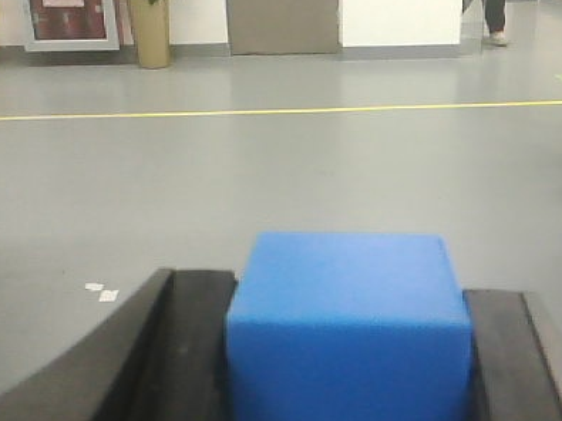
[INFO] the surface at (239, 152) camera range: 3277mm
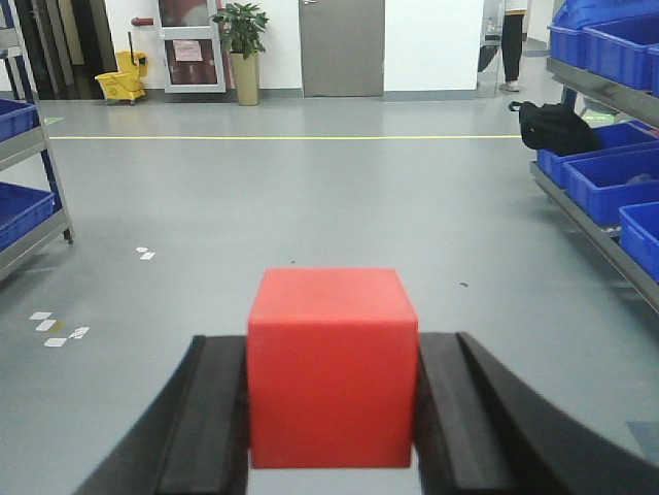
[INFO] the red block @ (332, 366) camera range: 98mm
